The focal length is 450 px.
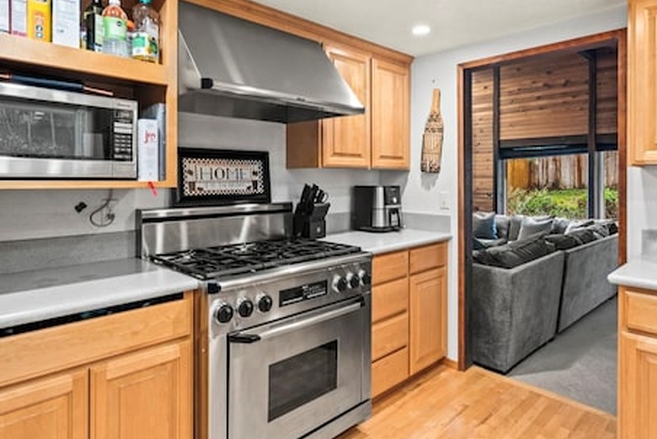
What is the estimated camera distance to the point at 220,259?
7.01 ft

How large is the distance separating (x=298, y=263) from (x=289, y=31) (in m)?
1.36

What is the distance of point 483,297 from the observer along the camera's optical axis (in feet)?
10.6

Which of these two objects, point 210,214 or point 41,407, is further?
point 210,214

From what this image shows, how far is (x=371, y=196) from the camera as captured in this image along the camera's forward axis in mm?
3254

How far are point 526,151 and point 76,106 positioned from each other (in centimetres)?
564

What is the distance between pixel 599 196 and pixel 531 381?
3.61 m

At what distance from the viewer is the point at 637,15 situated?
207 cm

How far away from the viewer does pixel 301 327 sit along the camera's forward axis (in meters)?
2.11

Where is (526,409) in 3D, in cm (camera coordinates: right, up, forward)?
(114, -108, 270)

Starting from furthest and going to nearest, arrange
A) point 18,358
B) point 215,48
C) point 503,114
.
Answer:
point 503,114 > point 215,48 > point 18,358

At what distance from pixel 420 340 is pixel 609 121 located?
3.92 m

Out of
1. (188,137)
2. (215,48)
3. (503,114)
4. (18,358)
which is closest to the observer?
(18,358)

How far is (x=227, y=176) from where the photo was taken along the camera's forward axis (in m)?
2.56

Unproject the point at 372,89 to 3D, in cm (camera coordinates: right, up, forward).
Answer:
(30, 90, 307)

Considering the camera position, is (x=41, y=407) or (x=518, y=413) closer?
(x=41, y=407)

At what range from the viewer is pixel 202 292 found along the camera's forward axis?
5.89 feet

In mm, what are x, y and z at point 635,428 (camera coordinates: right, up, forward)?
(1269, -856, 1945)

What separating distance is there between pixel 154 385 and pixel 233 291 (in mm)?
435

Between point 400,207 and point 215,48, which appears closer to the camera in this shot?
point 215,48

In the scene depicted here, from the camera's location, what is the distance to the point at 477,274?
3265 millimetres

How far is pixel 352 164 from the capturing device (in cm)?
295

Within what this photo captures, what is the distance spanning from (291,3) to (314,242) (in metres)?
1.31
